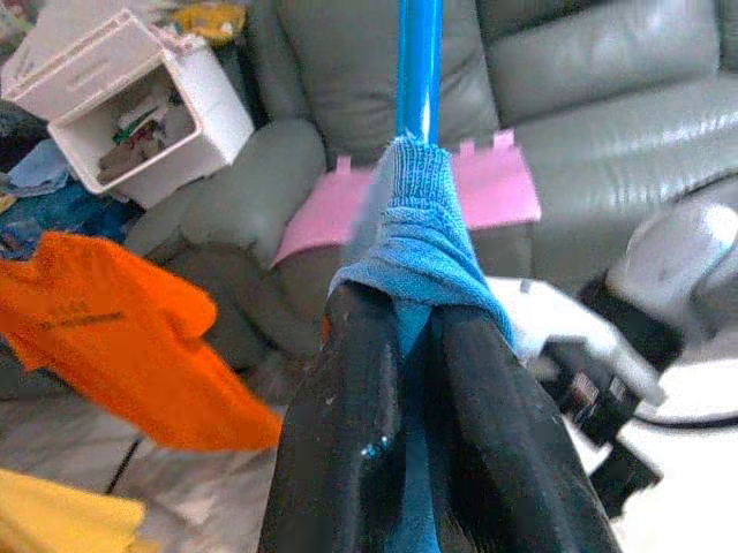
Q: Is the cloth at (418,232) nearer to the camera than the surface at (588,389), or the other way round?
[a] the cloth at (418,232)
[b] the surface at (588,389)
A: a
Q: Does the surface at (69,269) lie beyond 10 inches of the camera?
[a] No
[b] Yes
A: b
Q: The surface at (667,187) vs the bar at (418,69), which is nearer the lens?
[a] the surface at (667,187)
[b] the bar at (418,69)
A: b
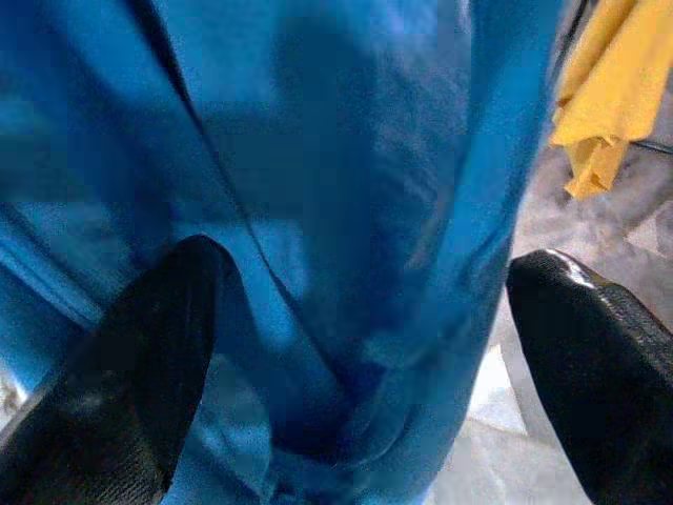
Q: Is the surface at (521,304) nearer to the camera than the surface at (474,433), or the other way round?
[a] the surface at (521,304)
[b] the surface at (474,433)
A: a
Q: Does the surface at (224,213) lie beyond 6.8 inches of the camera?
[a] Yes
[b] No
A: b
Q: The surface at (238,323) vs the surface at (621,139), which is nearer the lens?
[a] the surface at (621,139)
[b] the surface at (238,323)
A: b
